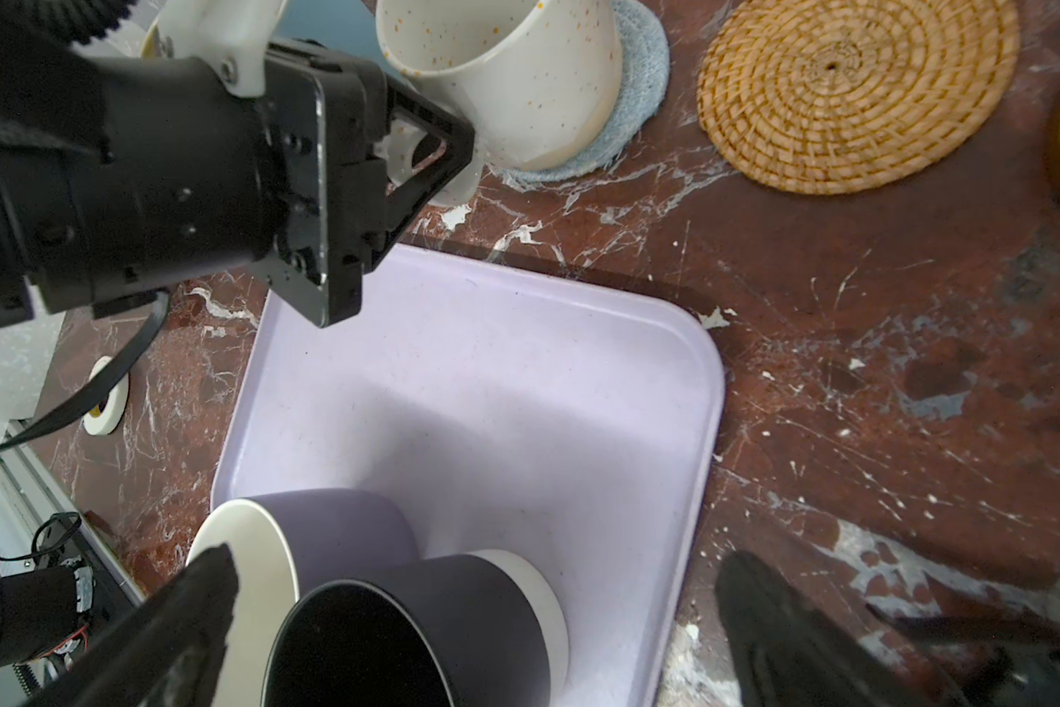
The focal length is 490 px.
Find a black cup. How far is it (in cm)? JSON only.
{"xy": [441, 662], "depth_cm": 14.2}
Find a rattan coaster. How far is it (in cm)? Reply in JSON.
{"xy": [858, 66], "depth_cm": 20.1}
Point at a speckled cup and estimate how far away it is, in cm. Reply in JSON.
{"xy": [494, 9], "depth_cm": 24.9}
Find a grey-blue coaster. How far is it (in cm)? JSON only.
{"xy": [638, 24], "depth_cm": 25.6}
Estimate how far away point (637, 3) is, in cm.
25.9
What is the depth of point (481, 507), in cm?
25.5
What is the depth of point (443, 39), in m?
0.243
